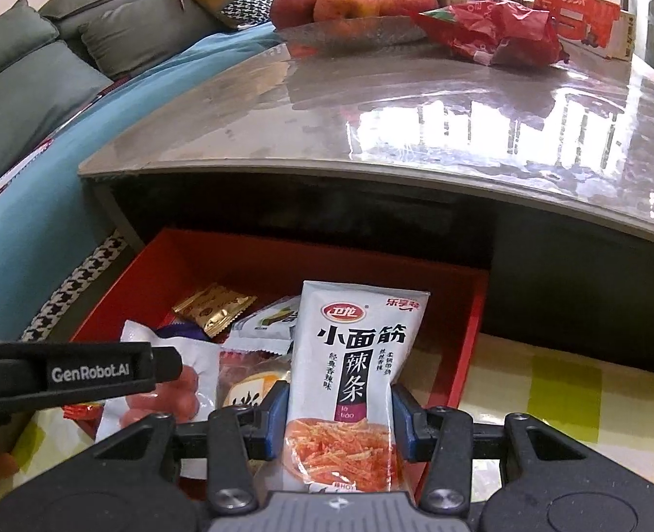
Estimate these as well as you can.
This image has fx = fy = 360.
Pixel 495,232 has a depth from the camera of 17.5 centimetres.
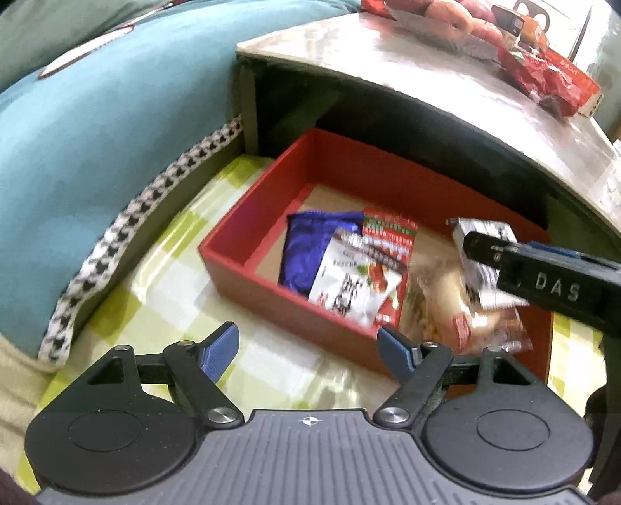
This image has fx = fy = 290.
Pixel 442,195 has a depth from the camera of 27.2 centimetres.
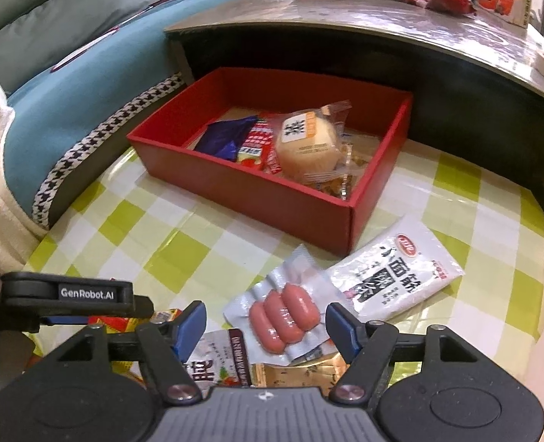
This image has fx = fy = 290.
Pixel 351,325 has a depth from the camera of 10.0 centimetres.
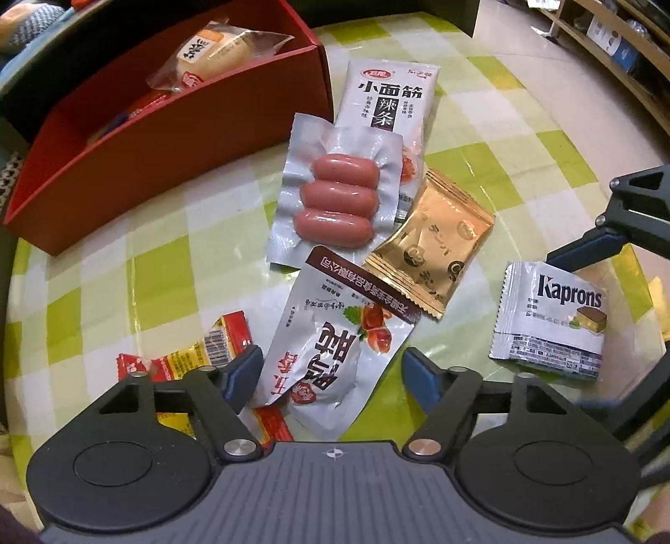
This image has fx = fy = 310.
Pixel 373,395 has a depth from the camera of 15.7 centimetres.
